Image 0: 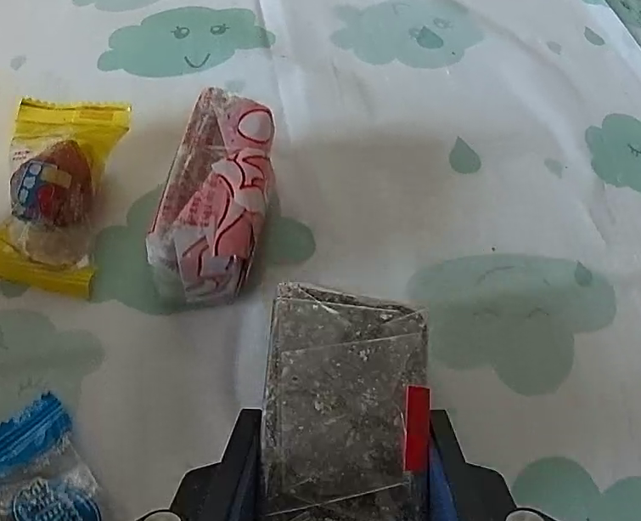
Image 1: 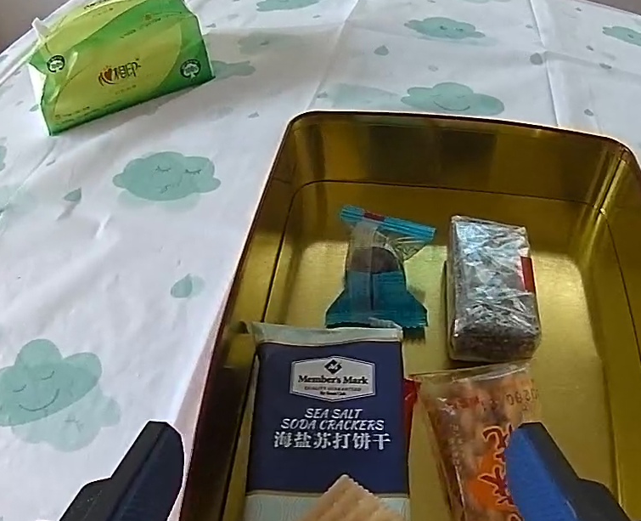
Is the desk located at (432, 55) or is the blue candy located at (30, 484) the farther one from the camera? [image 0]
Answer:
desk
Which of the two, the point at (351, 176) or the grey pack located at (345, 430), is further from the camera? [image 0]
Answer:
point at (351, 176)
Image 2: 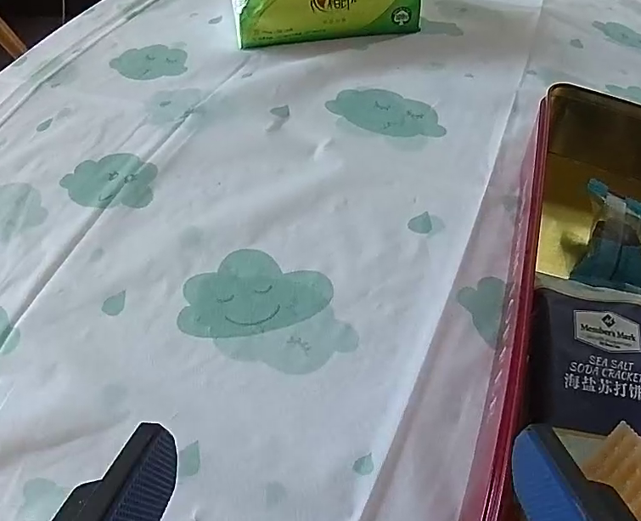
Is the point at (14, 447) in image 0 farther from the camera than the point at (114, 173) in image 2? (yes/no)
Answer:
no
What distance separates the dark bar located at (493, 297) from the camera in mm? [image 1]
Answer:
202
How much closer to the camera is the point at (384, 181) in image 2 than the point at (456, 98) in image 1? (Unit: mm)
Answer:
78
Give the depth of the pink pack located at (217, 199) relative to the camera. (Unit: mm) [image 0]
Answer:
120
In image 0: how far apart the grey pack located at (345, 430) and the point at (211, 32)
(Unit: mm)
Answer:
161
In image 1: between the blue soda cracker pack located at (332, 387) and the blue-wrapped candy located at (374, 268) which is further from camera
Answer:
blue-wrapped candy
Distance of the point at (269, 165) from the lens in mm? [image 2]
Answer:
278
